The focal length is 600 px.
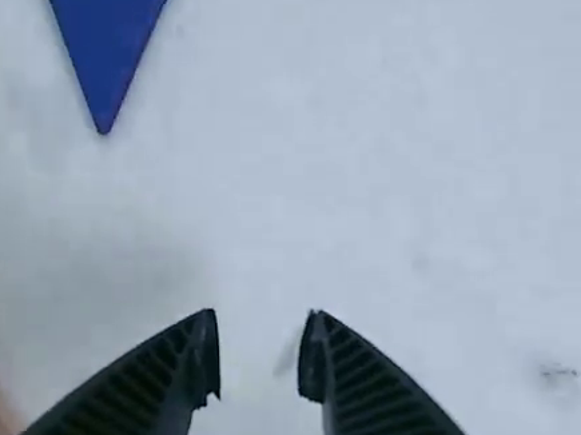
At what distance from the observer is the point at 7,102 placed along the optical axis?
16.7 cm

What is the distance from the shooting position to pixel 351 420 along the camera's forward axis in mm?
95

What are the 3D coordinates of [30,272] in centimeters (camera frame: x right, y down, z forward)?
(-7.8, 1.7, 17.6)

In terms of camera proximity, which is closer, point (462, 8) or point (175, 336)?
point (175, 336)

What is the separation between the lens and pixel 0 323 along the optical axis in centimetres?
17.9

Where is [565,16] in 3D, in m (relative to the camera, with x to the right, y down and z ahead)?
(0.071, -0.052, 0.168)

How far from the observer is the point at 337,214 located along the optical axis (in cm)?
17.6

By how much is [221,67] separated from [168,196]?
0.129 ft

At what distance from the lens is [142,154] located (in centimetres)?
17.0

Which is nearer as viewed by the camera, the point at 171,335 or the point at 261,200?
the point at 171,335

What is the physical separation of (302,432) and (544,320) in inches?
3.13

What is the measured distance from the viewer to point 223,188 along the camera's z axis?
6.81 inches

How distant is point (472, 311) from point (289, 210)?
62 millimetres

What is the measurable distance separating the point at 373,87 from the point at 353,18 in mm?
19

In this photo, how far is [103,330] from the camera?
18.1cm

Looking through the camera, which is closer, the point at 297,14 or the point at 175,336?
the point at 175,336

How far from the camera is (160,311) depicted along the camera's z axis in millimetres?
180

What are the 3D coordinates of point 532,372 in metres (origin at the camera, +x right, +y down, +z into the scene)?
(0.072, 0.047, 0.189)

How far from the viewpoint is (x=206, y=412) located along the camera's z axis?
188 mm

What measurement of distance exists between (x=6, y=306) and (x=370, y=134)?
0.120 metres

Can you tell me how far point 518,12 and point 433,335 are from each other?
92mm
